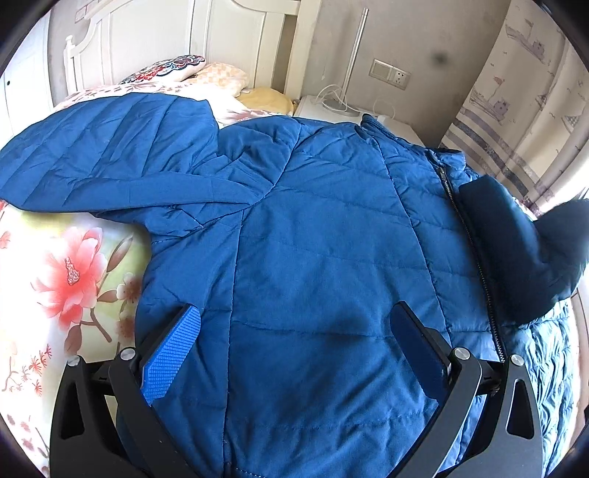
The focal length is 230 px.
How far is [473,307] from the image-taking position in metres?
0.13

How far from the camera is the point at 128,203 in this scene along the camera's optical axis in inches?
3.94

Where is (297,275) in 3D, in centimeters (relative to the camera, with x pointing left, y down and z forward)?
(-0.1, 1.8, 12.1)

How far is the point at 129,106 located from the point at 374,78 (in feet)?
3.01

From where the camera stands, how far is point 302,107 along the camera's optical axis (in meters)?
0.70

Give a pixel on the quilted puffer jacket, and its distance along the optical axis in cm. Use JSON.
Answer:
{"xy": [313, 228], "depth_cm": 14.4}

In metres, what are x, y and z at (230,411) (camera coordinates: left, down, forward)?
(0.028, 0.073, 0.076)

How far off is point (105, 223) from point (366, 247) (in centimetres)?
19.7

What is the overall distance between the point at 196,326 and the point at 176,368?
25mm

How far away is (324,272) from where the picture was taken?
4.97 inches

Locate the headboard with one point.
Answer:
[154,33]

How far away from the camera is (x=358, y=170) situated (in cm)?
19.7

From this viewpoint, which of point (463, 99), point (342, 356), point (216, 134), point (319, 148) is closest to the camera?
point (342, 356)

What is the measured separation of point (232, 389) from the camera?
0.08m

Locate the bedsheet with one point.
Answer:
[55,276]

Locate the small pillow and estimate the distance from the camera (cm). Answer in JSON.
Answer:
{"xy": [172, 68], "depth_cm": 47.3}

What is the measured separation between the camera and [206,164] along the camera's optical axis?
0.469ft

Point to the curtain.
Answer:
(515, 121)

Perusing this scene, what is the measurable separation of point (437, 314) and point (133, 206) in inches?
7.68

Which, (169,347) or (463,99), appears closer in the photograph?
(169,347)

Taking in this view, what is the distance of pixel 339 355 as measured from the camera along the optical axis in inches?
3.86

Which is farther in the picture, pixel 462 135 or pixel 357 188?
pixel 462 135
